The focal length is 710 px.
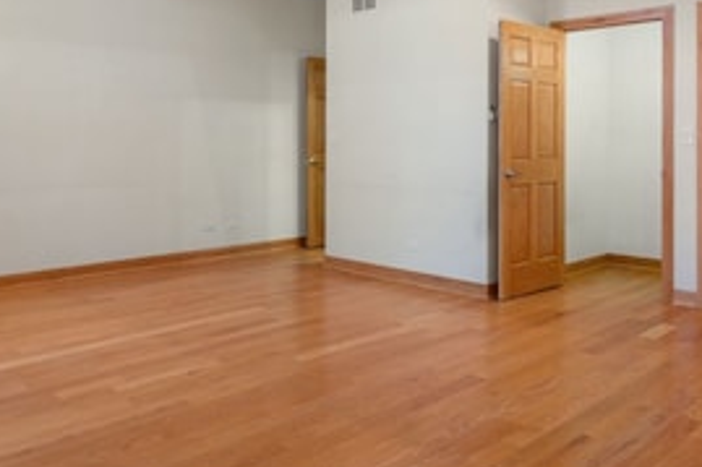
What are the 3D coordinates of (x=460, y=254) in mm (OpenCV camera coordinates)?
(850, 131, 5442)

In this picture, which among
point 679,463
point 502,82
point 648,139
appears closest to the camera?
point 679,463

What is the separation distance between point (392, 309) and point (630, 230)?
284cm

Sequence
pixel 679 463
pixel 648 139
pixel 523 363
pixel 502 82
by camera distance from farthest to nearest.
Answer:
pixel 648 139
pixel 502 82
pixel 523 363
pixel 679 463

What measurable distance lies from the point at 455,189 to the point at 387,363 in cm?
199

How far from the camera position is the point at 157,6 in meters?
6.29

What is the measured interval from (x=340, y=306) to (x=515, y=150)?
5.62 ft

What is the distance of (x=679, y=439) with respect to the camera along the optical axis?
9.34ft

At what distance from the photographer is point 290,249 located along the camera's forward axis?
25.0 feet

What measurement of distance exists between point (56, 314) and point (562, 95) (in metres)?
4.11

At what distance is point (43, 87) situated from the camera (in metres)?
5.72

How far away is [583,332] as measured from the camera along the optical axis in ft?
14.4

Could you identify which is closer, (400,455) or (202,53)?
(400,455)

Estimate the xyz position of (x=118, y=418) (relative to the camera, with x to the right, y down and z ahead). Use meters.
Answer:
(-0.97, 0.75, 3.14)

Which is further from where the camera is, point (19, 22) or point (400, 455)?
point (19, 22)

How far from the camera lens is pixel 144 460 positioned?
275 centimetres

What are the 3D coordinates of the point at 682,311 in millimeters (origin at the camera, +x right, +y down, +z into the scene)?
(2275, 509, 4858)

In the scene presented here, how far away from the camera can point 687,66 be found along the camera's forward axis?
484 cm

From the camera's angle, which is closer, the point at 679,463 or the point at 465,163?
the point at 679,463

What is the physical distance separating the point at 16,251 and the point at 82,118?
3.90 ft

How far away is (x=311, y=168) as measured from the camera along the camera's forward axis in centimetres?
766

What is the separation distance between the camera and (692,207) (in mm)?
4922

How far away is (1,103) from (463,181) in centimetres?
366
